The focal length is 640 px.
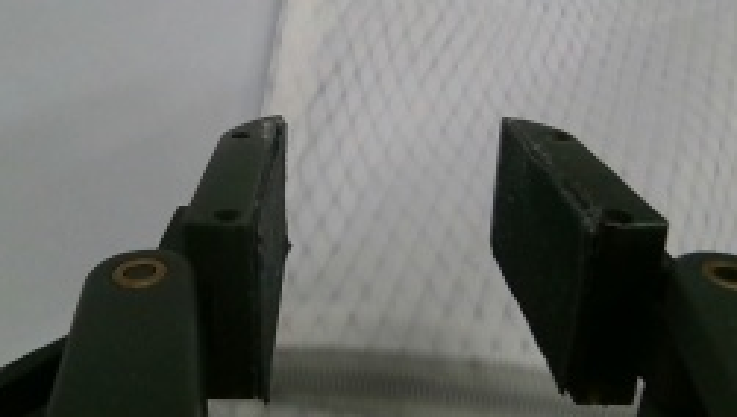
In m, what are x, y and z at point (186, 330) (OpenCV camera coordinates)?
(-0.018, 0.012, 0.063)

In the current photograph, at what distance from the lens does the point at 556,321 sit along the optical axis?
0.285 ft

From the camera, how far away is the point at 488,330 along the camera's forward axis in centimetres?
16.3

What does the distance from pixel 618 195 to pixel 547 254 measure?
12mm

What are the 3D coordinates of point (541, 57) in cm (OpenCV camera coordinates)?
(5.2, -4.6, 19.5)

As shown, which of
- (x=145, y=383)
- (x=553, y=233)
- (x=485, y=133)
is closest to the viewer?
(x=145, y=383)

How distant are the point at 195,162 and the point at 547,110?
0.345ft

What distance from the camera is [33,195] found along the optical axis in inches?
5.09

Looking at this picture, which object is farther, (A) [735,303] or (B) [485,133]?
(B) [485,133]

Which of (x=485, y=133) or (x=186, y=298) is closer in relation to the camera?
(x=186, y=298)

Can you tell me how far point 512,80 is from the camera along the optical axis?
0.188 metres

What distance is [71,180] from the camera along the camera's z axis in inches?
5.24

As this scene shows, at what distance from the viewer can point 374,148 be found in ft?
0.539

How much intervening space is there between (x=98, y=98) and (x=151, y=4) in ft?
0.093

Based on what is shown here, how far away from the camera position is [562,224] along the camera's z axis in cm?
8.4

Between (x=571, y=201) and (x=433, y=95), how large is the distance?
99 mm

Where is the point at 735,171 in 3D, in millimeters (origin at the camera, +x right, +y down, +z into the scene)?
(120, -12, 216)

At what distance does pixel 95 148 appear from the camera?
13.7 cm

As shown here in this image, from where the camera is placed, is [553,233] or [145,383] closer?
[145,383]

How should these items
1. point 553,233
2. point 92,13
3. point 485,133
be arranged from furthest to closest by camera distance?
point 485,133
point 92,13
point 553,233

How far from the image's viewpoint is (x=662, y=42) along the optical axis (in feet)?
0.716

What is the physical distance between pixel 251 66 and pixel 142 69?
1.04 inches
